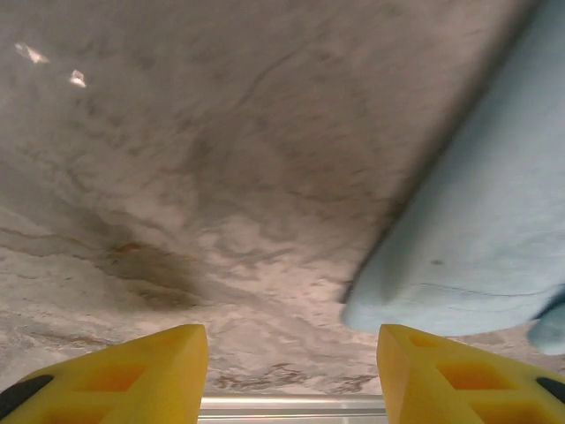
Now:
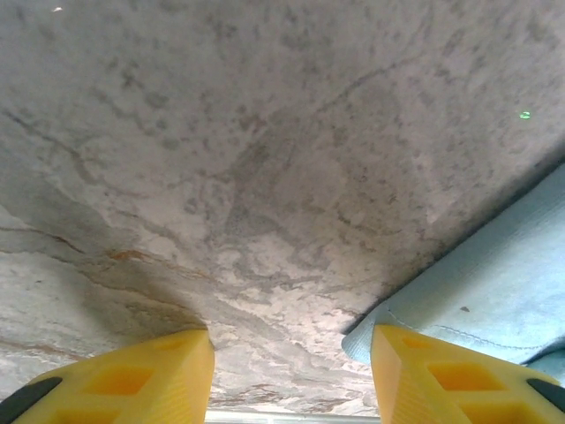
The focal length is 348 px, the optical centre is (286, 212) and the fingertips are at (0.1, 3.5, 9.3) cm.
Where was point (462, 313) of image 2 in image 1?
[437, 267]
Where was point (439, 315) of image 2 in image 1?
[414, 271]
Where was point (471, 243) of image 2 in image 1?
[421, 199]
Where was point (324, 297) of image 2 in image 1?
[305, 267]
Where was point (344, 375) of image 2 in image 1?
[359, 349]
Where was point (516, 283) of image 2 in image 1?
[476, 229]
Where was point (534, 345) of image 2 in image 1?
[530, 292]
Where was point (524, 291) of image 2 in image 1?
[491, 236]
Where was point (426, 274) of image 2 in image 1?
[392, 233]
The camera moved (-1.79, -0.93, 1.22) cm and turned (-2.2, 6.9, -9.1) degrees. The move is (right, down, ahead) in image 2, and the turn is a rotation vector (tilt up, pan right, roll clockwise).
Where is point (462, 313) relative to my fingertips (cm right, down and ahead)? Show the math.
In image 1: (437, 267)
Lens distortion: small
Without the rotation = (437, 267) rotated by (2.2, -6.9, 9.1) degrees = (380, 270)
Parallax in x = 380 - 462 = -82 px
Pixels from centre = 380 - 286 = 94 px
Depth = (focal length * move right - pixels from centre * move ahead) / parallax = (348 * (-1.79) - 94 * 1.22) / (-82) = (-622.92 - 114.68) / (-82) = -737.6 / (-82) = 9.0 cm
Right of the camera = (x - centre x) * depth / focal length = (462 - 286) * 9.0 / 348 = 4.6 cm
Down from the camera = (y - centre y) * depth / focal length = (313 - 212) * 9.0 / 348 = 2.6 cm
Offset = (right, down, depth) - fingertips = (4.6, 2.6, 9.0) - (0.1, 3.5, 9.3) = (4.5, -0.9, -0.3) cm
Would closing now pinch that exact spot? maybe
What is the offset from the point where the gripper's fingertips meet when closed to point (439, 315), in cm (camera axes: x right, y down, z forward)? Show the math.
In image 1: (414, 271)
Lens distortion: small
Without the rotation = (414, 271) rotated by (2.2, -6.9, 9.1) degrees = (358, 271)
Parallax in x = 358 - 439 = -81 px
Pixels from centre = 358 - 286 = 72 px
Depth = (focal length * move right - pixels from centre * move ahead) / parallax = (348 * (-1.79) - 72 * 1.22) / (-81) = (-622.92 - 87.84) / (-81) = -710.76 / (-81) = 8.8 cm
Right of the camera = (x - centre x) * depth / focal length = (439 - 286) * 8.8 / 348 = 3.9 cm
Down from the camera = (y - centre y) * depth / focal length = (315 - 212) * 8.8 / 348 = 2.6 cm
Offset = (right, down, depth) - fingertips = (3.9, 2.6, 8.8) - (0.1, 3.5, 9.3) = (3.8, -0.9, -0.5) cm
Would closing now pinch that exact spot? maybe
